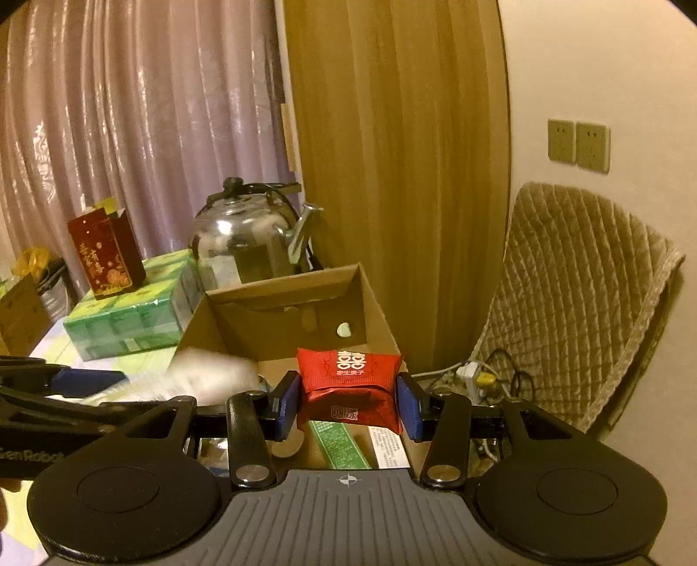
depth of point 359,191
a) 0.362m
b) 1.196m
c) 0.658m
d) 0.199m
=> c
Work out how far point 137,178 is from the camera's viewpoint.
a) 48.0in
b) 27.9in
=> a
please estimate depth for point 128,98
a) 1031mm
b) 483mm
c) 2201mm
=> a
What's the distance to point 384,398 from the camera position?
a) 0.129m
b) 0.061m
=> a
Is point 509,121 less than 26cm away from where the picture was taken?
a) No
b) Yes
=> a
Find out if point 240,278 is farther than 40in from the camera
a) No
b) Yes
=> a
